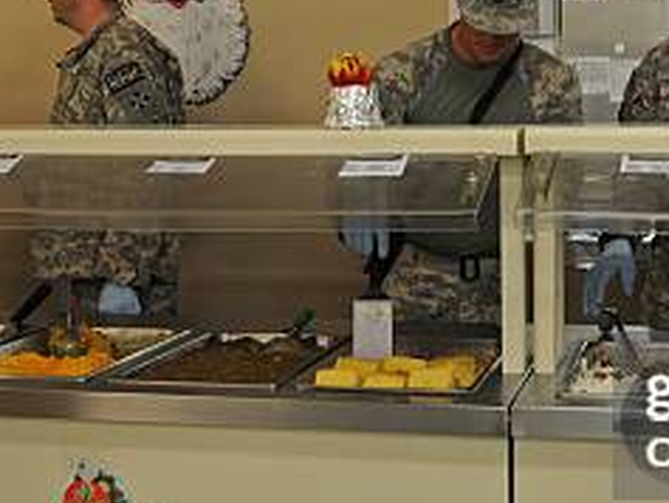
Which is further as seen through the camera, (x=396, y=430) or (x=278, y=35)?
(x=278, y=35)

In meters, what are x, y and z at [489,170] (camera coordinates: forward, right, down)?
(2.33, 0.26, -0.13)

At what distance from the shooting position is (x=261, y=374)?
2420mm

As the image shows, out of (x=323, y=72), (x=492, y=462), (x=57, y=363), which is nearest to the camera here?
(x=492, y=462)

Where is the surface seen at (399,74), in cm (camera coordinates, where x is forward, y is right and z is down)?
(323, 15, -40)

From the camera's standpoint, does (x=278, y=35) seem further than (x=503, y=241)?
Yes

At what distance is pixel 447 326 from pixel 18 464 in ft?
3.07

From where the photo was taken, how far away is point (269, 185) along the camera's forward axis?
244 centimetres

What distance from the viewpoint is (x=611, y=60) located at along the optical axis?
13.9 ft

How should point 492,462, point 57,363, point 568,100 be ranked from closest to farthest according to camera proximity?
point 492,462 < point 57,363 < point 568,100

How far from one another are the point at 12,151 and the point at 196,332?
534 millimetres

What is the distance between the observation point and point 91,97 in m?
3.40

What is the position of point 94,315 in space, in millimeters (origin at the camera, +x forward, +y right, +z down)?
(3041, -504, 134)

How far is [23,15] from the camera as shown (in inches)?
169

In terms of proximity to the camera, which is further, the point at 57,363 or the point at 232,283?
the point at 232,283

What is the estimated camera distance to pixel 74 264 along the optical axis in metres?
3.27

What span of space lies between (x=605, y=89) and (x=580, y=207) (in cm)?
201

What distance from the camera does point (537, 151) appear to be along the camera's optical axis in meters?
2.23

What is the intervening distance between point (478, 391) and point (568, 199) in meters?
0.34

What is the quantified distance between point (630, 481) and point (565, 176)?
52 cm

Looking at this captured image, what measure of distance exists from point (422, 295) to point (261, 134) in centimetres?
88

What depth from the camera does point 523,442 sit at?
2117 mm

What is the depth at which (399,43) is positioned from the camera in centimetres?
393
